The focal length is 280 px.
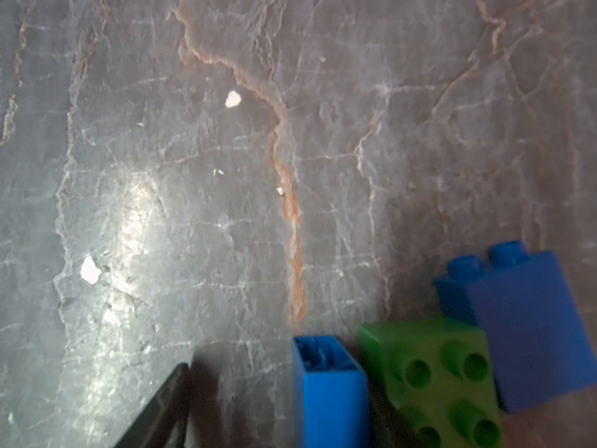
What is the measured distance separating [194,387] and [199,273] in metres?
0.04

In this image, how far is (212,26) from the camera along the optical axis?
0.11 m

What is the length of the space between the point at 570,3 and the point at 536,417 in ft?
0.49

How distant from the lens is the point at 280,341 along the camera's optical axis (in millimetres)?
101

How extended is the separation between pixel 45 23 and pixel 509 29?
0.610ft

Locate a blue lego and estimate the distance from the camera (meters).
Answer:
[331, 408], 0.075 meters

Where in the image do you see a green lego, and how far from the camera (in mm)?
(444, 381), 87 mm

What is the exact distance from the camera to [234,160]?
0.343 feet

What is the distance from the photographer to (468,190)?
115 millimetres

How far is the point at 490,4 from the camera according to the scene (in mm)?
124

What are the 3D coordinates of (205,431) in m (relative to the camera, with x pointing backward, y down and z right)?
(-0.094, 0.067, -0.032)

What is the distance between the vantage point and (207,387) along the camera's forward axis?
96 mm

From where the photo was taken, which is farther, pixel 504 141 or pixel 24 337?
pixel 504 141

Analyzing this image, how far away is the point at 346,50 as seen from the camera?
114 mm

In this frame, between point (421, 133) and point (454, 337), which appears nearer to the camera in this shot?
point (454, 337)

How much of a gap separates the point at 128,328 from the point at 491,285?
4.76 inches

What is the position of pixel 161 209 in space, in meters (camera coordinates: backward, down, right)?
(-0.099, -0.005, -0.051)

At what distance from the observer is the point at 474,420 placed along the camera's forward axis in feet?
0.27
